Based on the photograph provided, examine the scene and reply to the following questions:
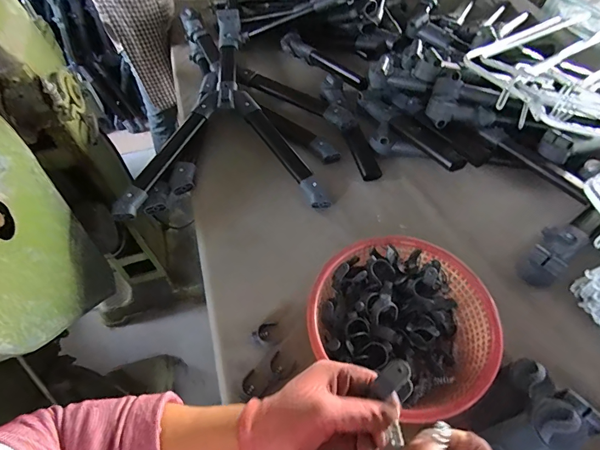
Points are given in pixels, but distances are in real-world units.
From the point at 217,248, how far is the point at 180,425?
1.748 ft

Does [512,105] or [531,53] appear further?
[531,53]

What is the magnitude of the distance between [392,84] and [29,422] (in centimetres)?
102.4

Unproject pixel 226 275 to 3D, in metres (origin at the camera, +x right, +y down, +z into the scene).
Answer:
(-0.158, 0.109, 0.791)

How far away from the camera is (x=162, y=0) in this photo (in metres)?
1.306

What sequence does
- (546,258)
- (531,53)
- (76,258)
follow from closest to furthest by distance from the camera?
1. (546,258)
2. (76,258)
3. (531,53)

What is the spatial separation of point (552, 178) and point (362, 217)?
1.445 feet

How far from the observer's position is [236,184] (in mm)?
901

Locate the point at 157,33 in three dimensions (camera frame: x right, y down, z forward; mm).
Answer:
(-530, -709, 1370)

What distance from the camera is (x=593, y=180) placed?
0.796m

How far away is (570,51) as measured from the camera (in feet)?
3.413

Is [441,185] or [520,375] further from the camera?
[441,185]

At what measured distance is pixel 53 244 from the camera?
0.726 metres

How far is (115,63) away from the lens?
2.022 m

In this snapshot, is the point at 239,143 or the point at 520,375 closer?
the point at 520,375

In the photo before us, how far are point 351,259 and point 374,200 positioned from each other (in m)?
0.236

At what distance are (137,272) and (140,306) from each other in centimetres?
16.7

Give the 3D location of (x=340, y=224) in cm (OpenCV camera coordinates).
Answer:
(9.0, -0.2, 82.3)

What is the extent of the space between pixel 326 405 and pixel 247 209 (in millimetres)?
619

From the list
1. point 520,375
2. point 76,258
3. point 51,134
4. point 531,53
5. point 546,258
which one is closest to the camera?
point 520,375

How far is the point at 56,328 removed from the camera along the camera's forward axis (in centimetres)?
64.4

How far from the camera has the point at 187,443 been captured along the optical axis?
30.9 centimetres

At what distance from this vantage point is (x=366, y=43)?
4.029 feet
